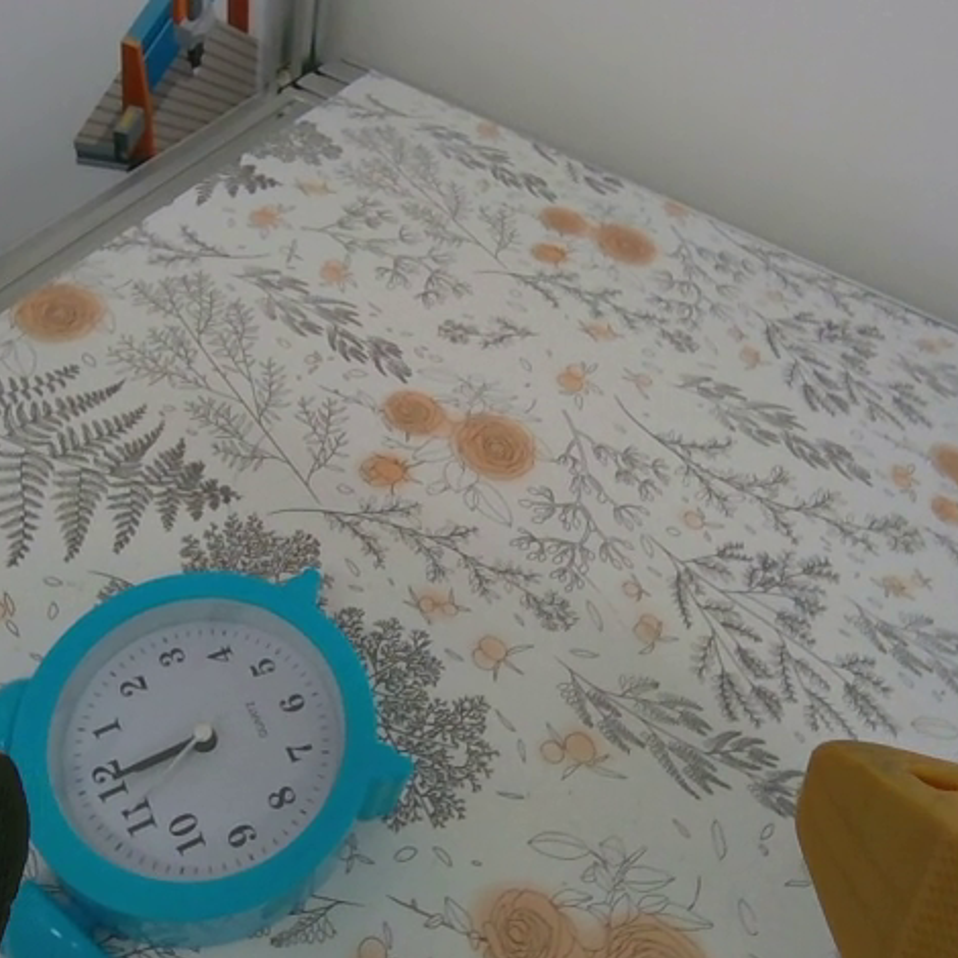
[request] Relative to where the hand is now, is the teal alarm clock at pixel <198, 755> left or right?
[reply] Going by the photo, left.
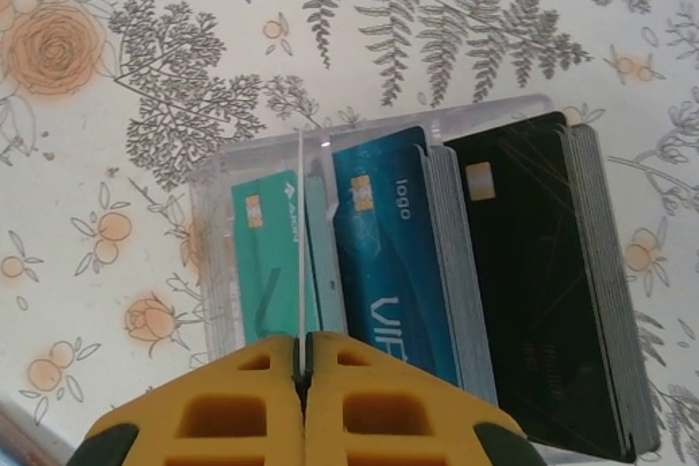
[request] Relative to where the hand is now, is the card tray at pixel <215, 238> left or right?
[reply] Going by the photo, left.
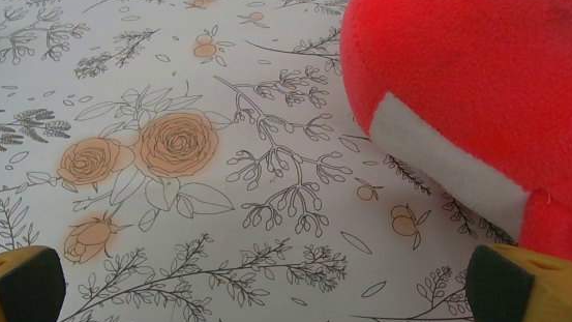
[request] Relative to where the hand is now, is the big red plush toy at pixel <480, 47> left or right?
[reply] Going by the photo, right.
